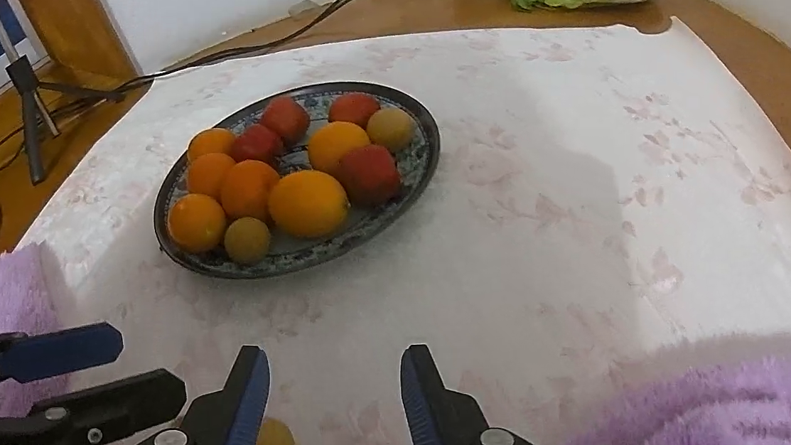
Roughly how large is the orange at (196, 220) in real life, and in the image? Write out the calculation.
Physical size ≈ 3.0 cm
Opposite edges: (196, 194), (196, 252)
Size in pixels = 252 - 194 = 58 px
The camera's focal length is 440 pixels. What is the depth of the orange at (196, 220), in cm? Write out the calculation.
Depth = focal length * physical size / size in pixels = 440 * 3.0 / 58 = 22.8 cm
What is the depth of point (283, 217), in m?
0.21
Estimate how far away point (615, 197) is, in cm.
19.5
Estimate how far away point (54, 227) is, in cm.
32.1
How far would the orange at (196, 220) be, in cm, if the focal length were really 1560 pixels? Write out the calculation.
Depth = focal length * physical size / size in pixels = 1560 * 3.0 / 58 = 80.7 cm
